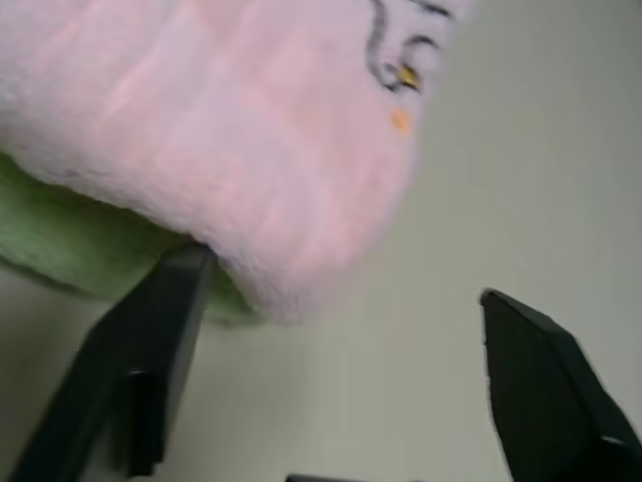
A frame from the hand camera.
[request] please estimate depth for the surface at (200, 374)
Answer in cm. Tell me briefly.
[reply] From the viewpoint of this photo, the surface at (200, 374) is 19.0 cm away.
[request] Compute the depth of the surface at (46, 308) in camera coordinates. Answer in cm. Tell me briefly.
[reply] From the viewpoint of this photo, the surface at (46, 308) is 16.1 cm away.
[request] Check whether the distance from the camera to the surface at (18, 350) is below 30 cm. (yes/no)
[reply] Yes
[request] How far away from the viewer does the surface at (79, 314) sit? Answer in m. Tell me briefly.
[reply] In this image, the depth of the surface at (79, 314) is roughly 0.166 m.
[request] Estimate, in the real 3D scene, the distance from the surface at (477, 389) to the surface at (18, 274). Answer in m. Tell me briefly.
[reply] The distance separating the surface at (477, 389) and the surface at (18, 274) is roughly 0.218 m.
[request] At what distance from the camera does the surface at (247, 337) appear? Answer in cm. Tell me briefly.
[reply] The camera is separated from the surface at (247, 337) by 20.7 cm.
